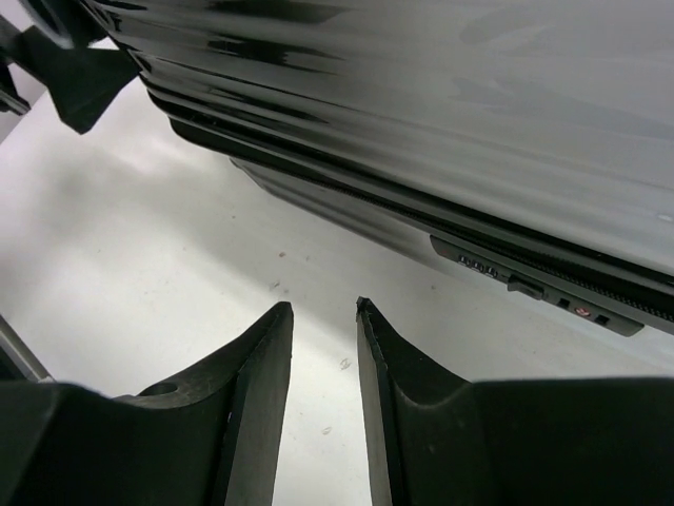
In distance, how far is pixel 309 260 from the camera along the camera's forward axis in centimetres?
33.6

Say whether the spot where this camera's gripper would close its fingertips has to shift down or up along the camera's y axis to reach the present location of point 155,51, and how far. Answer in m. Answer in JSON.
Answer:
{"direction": "up", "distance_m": 0.123}

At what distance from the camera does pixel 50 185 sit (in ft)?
1.673

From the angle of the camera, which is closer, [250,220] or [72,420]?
[72,420]

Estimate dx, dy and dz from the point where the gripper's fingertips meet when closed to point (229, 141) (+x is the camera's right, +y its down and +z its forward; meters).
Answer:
(-0.059, -0.086, 0.093)

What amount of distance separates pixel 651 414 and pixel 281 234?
333 millimetres

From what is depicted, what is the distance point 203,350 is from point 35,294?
239 millimetres

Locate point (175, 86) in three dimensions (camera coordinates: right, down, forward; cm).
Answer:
(-9.1, -9.3, 22.9)

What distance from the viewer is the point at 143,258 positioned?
1.320ft

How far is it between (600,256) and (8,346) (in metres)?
0.514

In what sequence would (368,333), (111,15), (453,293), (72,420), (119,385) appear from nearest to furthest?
1. (72,420)
2. (368,333)
3. (111,15)
4. (453,293)
5. (119,385)

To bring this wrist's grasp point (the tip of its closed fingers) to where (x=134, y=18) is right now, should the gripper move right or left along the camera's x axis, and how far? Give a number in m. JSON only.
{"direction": "left", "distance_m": 0.091}

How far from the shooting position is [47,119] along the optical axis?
1.885ft

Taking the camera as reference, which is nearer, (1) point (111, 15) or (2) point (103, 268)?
(1) point (111, 15)

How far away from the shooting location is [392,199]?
191 mm

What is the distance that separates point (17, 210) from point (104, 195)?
14.9 cm

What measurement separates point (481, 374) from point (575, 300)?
97 mm

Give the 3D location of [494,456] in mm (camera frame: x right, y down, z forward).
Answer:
(11, 15, 30)

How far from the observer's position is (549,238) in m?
0.160

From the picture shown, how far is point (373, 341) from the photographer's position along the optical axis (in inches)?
4.02

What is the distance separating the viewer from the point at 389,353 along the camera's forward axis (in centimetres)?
9.4

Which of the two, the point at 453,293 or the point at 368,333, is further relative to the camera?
the point at 453,293

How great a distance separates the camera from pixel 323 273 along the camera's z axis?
12.85 inches

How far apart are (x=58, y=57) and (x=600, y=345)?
1.403 ft

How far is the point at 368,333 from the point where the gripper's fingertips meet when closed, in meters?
0.042

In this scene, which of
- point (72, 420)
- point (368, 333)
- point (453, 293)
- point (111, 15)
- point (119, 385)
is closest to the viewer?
point (72, 420)

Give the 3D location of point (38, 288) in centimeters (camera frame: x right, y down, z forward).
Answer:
(-32.2, 3.5, 44.0)
